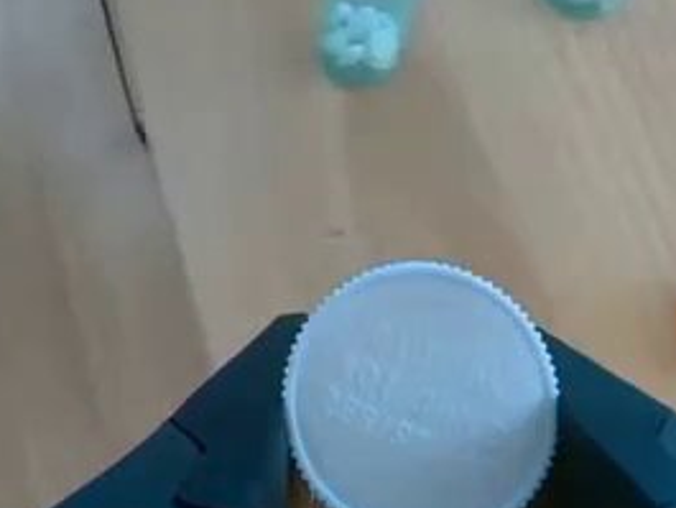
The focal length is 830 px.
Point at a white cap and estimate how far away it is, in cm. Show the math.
Location: (422, 396)
Opposite edges: (297, 461), (550, 352)
Span in the image = sqrt((550 - 297)^2 + (461 - 352)^2) = 275 px
True span ≈ 2.7 cm
Distance from the camera = focal length * true span / span in the image = 830 * 2.7 / 275 = 8.1 cm
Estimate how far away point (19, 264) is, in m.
0.340
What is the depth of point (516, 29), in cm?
22.4
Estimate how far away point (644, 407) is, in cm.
7.8
